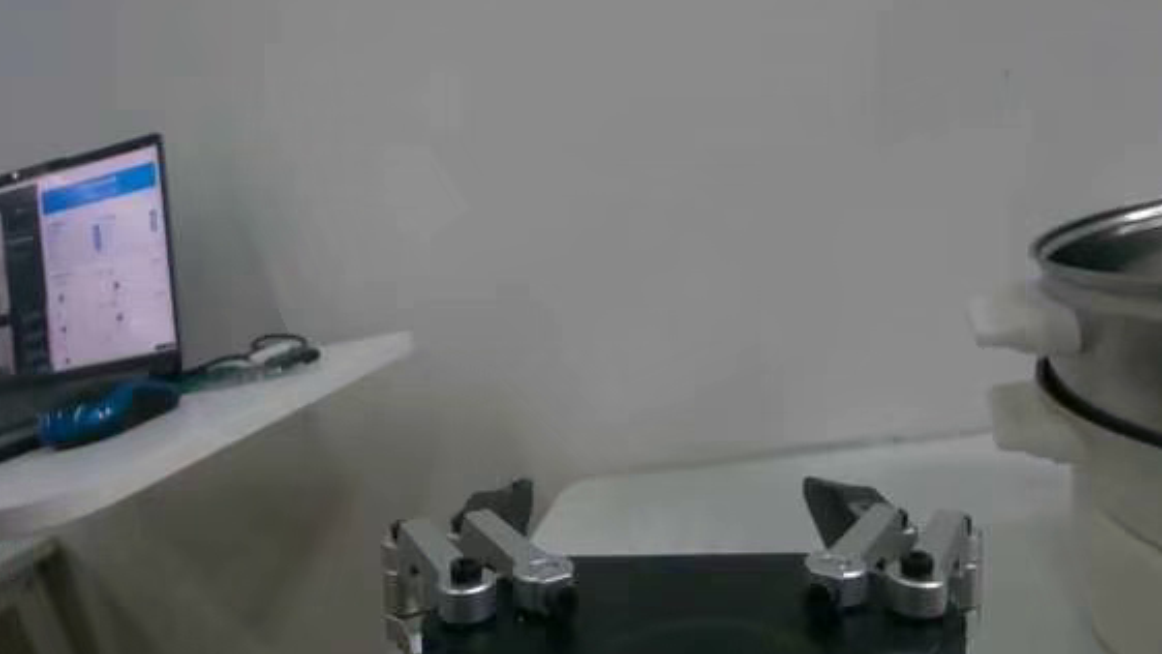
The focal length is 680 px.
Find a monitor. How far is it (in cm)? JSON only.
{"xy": [71, 259], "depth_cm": 71.8}
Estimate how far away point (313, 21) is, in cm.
72.1
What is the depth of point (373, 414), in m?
0.81
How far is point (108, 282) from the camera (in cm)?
70.2
